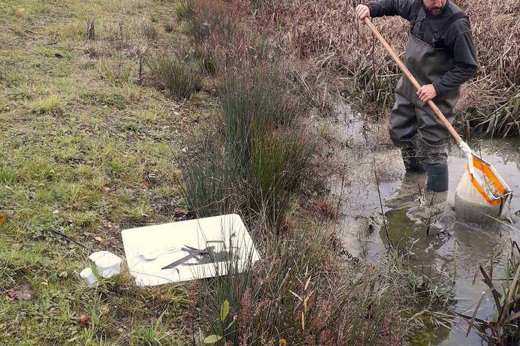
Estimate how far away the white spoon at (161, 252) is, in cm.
305.9
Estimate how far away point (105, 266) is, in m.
2.896
